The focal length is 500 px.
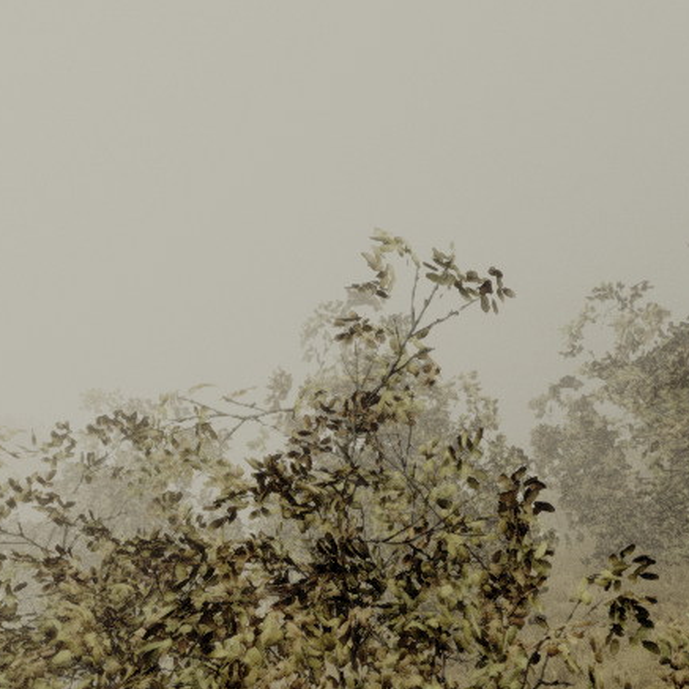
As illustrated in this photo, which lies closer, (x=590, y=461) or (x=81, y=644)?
(x=81, y=644)

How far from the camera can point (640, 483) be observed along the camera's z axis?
10.7m

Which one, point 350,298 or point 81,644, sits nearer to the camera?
point 81,644

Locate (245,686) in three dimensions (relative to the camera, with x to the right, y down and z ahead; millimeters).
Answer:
(-322, 1111, 1505)

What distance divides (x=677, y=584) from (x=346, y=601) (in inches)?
374

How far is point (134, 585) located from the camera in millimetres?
3009

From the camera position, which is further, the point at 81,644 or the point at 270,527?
the point at 270,527

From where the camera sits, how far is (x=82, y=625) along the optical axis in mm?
2144

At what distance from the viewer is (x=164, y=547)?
2.68 meters

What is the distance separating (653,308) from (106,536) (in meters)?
8.47

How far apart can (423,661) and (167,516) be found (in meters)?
2.23

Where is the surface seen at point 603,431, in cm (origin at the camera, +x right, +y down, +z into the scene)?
(515, 180, 1009)

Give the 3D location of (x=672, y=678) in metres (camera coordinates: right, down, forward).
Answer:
(1.25, 1.29, 1.83)

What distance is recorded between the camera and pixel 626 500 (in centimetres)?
1047

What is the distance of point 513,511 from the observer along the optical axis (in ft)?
6.93

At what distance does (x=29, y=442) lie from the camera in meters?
32.0

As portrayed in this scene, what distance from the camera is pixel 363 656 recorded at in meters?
2.31

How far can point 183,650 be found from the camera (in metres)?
1.91

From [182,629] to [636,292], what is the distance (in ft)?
29.0

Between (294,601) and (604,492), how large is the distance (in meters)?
9.81

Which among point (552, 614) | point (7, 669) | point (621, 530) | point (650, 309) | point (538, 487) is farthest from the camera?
point (621, 530)

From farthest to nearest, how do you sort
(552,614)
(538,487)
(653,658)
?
(552,614)
(653,658)
(538,487)
